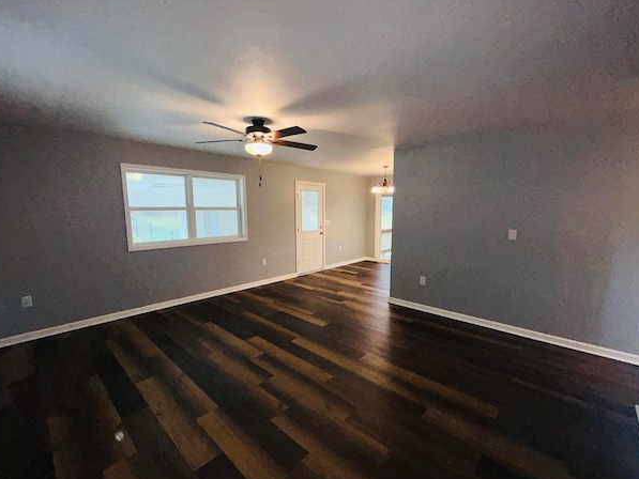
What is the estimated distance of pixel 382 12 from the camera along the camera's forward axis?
137 centimetres

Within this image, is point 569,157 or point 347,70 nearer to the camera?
point 347,70

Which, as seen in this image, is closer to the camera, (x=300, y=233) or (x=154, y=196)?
(x=154, y=196)

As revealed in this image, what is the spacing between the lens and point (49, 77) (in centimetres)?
213

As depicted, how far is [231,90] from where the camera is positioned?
2325mm

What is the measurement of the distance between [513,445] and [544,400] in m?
0.69

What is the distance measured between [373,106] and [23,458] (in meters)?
3.50

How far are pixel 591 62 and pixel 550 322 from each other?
8.84 feet

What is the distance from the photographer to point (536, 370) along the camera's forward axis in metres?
2.65

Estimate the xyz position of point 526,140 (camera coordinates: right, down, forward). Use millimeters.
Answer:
(2359, -1124, 3257)

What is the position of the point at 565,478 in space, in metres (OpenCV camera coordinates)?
(1.40, 1.36, 1.57)

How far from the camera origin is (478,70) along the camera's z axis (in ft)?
6.22

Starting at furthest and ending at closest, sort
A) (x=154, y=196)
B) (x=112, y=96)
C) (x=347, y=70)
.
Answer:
1. (x=154, y=196)
2. (x=112, y=96)
3. (x=347, y=70)

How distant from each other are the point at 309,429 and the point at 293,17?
2.44 meters

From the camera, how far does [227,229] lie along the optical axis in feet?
17.4

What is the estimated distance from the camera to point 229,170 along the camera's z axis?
511 centimetres

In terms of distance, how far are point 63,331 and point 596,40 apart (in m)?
5.49

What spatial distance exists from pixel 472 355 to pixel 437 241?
65.0 inches

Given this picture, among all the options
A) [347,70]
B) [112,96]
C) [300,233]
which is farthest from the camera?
[300,233]

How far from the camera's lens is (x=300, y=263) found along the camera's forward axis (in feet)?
21.3

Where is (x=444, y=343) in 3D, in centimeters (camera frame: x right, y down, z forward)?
(141, 117, 318)

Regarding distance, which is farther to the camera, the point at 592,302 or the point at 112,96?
the point at 592,302

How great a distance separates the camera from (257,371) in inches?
105
